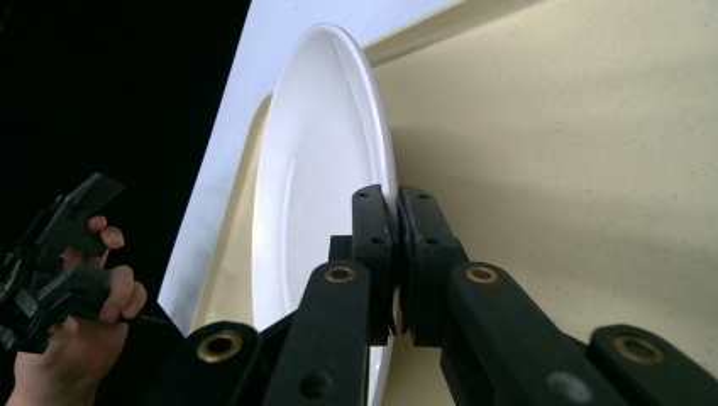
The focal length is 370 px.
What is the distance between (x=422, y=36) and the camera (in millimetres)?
195

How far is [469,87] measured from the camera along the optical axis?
167mm

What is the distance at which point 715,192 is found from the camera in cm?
9.2

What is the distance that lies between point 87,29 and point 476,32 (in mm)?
919

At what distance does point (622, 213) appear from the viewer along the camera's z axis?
0.350 ft

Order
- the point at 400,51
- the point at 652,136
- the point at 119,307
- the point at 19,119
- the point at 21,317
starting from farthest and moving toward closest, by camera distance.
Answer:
1. the point at 19,119
2. the point at 119,307
3. the point at 21,317
4. the point at 400,51
5. the point at 652,136

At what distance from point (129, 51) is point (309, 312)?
0.979 meters

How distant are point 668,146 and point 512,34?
0.260 ft

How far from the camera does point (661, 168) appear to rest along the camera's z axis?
102 mm

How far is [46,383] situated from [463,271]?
0.413 m

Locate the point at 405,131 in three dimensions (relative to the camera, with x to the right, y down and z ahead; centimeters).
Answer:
(2.5, -3.8, 19.4)

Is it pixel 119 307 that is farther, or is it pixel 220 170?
pixel 220 170

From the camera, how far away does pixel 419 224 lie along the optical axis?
85 mm

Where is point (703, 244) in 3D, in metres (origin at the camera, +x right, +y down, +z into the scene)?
(0.086, 0.010, 0.091)

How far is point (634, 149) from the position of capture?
0.109 metres

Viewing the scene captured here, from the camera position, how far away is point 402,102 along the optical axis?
0.663ft

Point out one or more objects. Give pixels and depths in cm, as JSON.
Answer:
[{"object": "plate", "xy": [314, 170], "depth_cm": 22.0}, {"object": "tray", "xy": [549, 127], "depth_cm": 13.1}]

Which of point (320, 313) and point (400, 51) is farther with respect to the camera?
point (400, 51)
